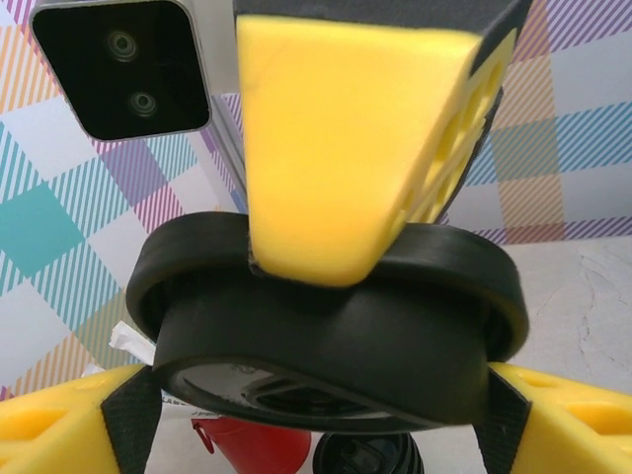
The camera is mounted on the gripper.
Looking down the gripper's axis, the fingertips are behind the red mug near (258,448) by 18 cm.
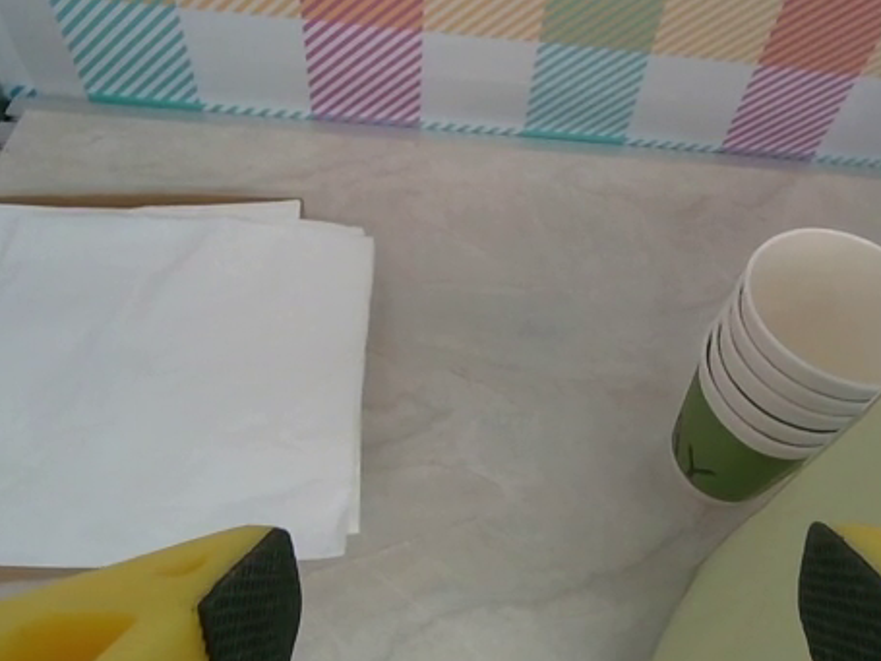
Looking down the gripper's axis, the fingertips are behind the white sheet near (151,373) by 26 cm.
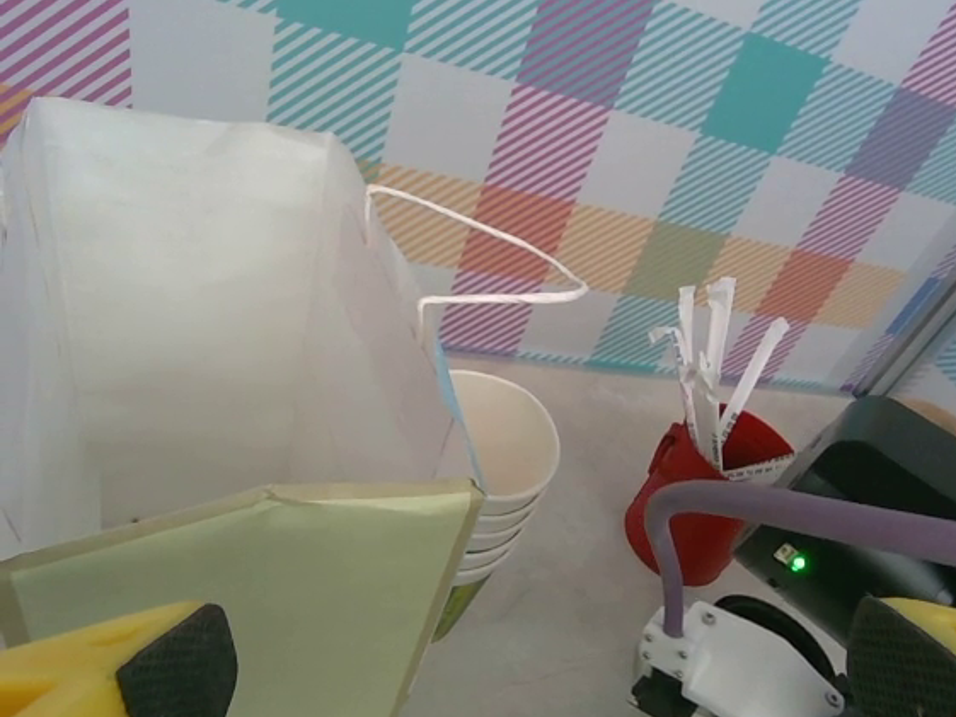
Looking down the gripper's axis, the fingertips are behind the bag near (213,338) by 25 cm.
